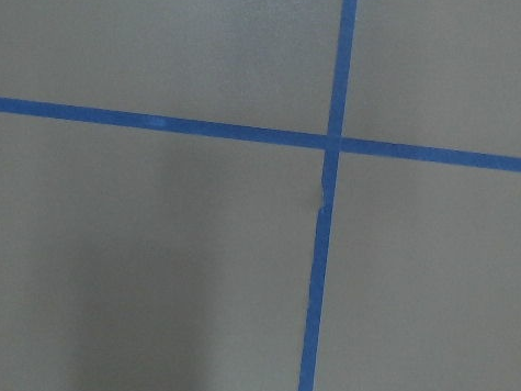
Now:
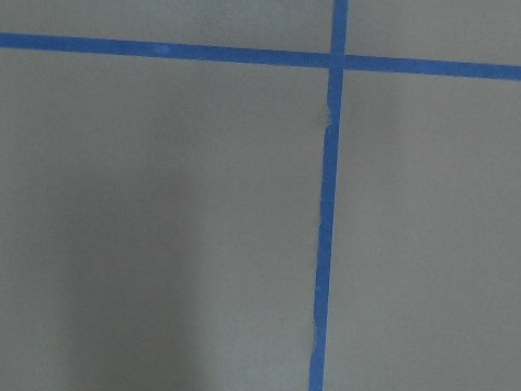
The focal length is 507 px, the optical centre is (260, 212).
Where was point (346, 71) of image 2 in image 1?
[341, 154]
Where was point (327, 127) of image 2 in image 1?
[320, 209]
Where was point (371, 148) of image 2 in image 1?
[364, 232]
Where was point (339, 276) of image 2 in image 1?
[325, 362]
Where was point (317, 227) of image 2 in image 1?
[305, 310]
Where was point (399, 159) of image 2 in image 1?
[392, 245]
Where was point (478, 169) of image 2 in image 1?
[473, 259]
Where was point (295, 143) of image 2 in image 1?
[287, 222]
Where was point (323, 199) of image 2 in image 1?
[312, 281]
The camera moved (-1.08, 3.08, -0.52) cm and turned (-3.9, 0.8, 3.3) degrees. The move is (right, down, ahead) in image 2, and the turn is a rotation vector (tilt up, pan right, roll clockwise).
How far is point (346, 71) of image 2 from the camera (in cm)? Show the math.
Same point in image 1: (341, 154)
Lens distortion: small
With the camera's turn undone = (341, 154) rotated by (3.9, -0.8, -3.3) degrees = (330, 114)
Parallax in y = 114 − 71 = 43 px
Pixels from centre = 114 − 212 = -98 px
Depth = (focal length × move down − pixels from centre × move ahead) / parallax = (507 × 3.08 − (-98) × (-0.52)) / 43 = (1561.56 − 50.96) / 43 = 1510.6 / 43 = 35.1 cm
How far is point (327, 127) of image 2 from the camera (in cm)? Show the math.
Same point in image 1: (320, 209)
Lens distortion: small
With the camera's turn undone = (320, 209) rotated by (3.9, -0.8, -3.3) degrees = (312, 171)
Parallax in y = 171 − 127 = 44 px
Pixels from centre = 171 − 212 = -41 px
Depth = (focal length × move down − pixels from centre × move ahead) / parallax = (507 × 3.08 − (-41) × (-0.52)) / 44 = (1561.56 − 21.32) / 44 = 1540.24 / 44 = 35.0 cm
